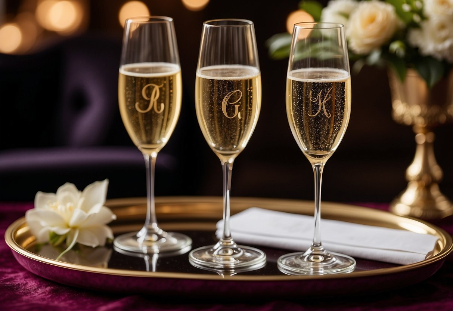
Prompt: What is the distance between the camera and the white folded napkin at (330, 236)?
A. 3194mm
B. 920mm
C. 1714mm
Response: B

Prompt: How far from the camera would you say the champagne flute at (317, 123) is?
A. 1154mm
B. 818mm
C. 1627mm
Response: B

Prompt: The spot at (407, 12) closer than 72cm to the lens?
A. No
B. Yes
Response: A

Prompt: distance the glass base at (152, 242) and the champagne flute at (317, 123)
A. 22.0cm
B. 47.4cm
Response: A

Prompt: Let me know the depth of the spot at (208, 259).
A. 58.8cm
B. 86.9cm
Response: B

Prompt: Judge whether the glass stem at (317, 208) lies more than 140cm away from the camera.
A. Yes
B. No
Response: B

